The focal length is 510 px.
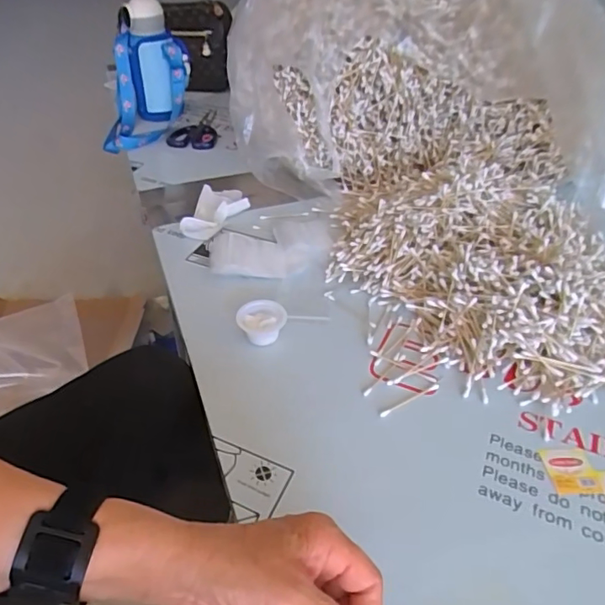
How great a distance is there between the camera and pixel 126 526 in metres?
0.259

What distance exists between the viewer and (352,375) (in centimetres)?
53.1

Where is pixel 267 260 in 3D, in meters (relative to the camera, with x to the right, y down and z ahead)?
(-0.047, -0.054, 0.660)

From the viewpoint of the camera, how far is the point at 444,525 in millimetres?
421

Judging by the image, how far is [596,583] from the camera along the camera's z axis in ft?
1.281

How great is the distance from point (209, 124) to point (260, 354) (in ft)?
2.011

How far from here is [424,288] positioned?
61.4cm

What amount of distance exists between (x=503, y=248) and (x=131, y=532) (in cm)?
51.6

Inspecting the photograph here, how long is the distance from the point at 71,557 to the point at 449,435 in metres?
0.343

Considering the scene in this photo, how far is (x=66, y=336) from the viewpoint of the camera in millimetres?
1023

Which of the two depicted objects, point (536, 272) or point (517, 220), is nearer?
point (536, 272)

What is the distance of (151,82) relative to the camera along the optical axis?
0.991 metres

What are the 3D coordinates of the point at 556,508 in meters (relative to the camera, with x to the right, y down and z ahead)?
(0.208, 0.170, 0.434)

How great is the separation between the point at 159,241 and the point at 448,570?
541 millimetres

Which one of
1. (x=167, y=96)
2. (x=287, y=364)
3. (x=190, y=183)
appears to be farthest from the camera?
(x=167, y=96)

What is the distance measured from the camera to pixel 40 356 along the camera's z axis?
0.988 meters

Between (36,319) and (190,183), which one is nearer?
(190,183)

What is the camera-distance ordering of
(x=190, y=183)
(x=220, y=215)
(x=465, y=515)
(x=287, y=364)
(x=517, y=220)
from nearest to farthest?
(x=465, y=515) < (x=287, y=364) < (x=517, y=220) < (x=220, y=215) < (x=190, y=183)

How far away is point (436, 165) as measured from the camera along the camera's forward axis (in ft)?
2.669

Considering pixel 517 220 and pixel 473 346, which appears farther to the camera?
pixel 517 220

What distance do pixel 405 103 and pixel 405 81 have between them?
0.100ft

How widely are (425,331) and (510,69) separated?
448 mm

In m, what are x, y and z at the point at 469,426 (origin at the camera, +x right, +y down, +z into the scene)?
(0.155, 0.116, 0.489)
